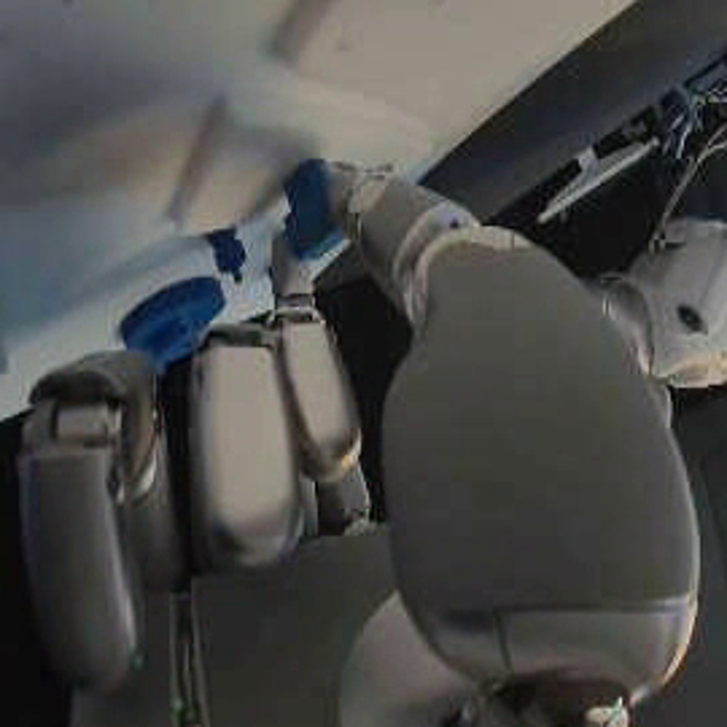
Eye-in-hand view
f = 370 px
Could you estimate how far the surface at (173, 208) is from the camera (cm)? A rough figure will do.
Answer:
11
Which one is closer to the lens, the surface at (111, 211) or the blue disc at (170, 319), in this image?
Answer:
surface at (111, 211)
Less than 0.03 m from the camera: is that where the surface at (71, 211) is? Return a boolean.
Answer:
False
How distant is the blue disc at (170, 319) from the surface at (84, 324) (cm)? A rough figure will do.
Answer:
5
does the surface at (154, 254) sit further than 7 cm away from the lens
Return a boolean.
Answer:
True
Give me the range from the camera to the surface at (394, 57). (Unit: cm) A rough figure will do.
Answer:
10
